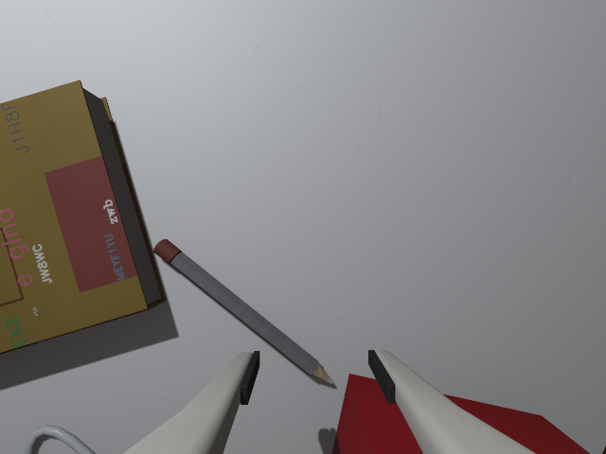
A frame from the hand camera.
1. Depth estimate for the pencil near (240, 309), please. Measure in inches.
7.2 inches
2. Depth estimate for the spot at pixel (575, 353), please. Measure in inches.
7.6 inches
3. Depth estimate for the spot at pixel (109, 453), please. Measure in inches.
7.6 inches
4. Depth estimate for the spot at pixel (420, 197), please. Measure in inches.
7.6 inches
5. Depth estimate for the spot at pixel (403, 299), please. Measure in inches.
7.6 inches
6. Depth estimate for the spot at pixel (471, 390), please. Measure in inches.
7.6 inches
